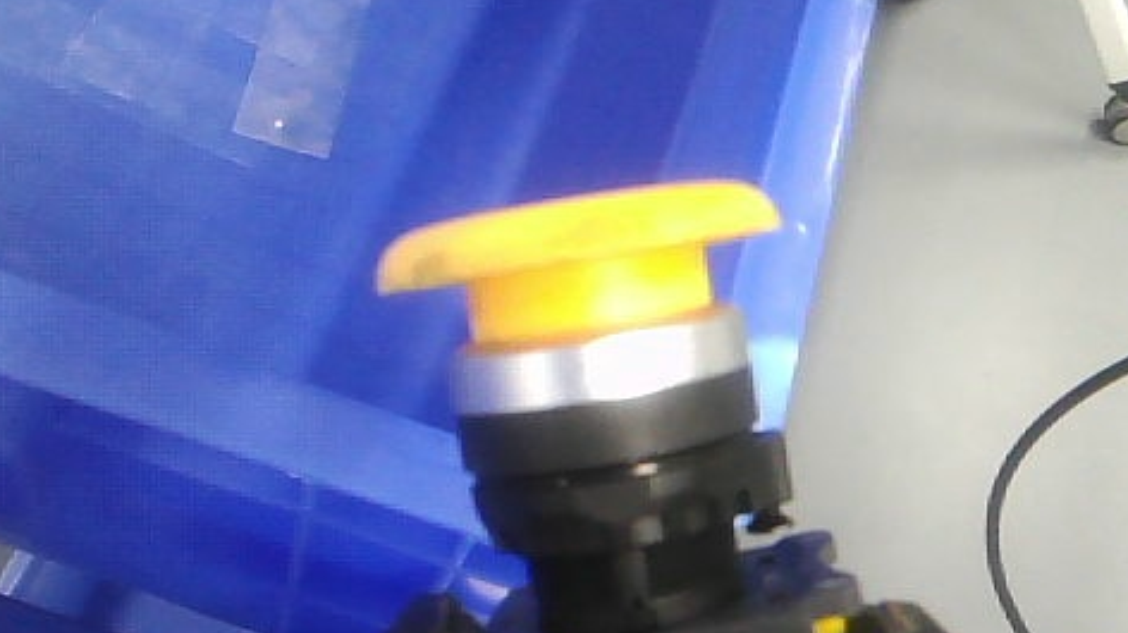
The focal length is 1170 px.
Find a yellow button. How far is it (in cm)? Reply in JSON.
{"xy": [601, 263], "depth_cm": 10.0}
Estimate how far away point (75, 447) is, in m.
0.191
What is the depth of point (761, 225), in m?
0.110
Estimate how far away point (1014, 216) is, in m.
1.292
